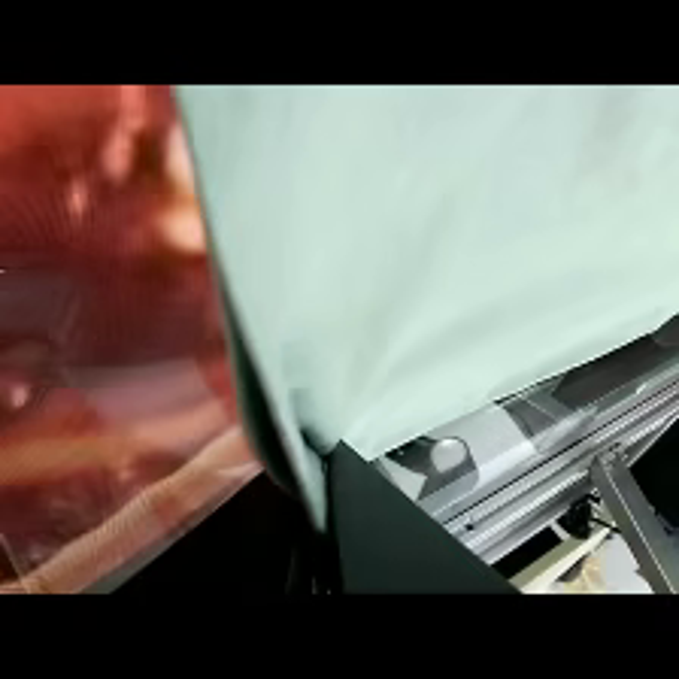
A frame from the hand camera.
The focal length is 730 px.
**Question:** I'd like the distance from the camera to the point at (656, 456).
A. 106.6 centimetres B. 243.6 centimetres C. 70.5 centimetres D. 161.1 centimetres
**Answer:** C.

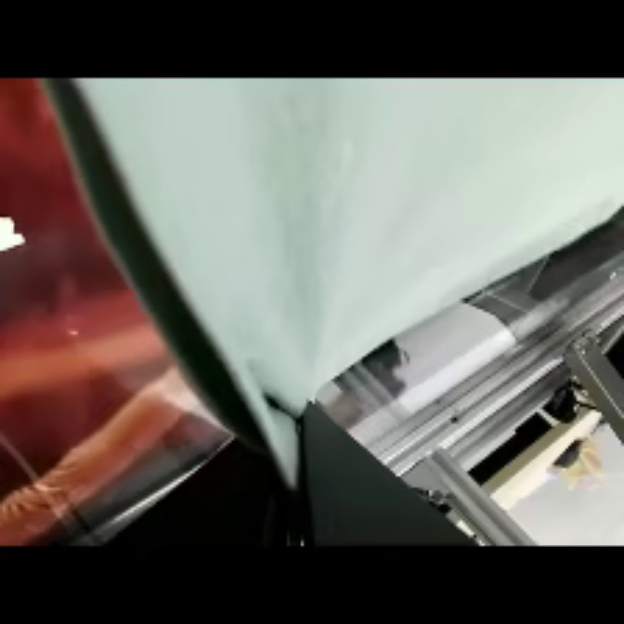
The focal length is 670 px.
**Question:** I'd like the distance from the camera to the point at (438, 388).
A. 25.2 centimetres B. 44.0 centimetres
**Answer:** B.

